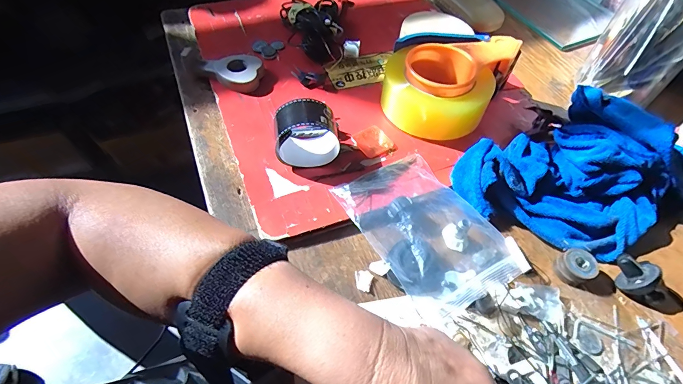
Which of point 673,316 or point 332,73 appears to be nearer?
point 673,316

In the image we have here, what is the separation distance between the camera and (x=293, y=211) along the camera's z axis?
1.116 ft

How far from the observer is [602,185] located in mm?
357

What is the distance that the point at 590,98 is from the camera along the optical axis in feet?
1.272

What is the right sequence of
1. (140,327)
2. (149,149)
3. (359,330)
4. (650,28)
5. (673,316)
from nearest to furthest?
(359,330), (673,316), (650,28), (140,327), (149,149)

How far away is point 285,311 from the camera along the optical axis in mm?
190

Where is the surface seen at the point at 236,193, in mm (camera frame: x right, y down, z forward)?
(-104, 1, 358)

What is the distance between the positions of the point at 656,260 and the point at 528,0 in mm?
566

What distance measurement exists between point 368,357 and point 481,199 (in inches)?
8.59

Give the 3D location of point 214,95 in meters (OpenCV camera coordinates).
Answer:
(-0.153, -0.116, 0.435)

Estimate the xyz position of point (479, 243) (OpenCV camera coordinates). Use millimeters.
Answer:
(130, 49, 341)

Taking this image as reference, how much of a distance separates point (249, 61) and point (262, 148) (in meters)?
0.130

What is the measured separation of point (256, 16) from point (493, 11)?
35.9 cm

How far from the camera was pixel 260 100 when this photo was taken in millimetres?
426

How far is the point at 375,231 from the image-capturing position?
352 millimetres

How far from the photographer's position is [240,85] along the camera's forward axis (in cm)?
43.6

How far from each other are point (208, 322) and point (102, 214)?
0.087 m

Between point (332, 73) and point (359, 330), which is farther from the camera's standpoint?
point (332, 73)

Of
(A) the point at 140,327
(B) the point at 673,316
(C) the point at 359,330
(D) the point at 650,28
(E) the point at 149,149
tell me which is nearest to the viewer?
(C) the point at 359,330

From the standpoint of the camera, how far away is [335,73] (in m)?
0.458

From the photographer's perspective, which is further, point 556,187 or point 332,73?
point 332,73

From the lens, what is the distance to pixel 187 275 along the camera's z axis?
0.197 metres

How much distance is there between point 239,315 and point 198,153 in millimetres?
241
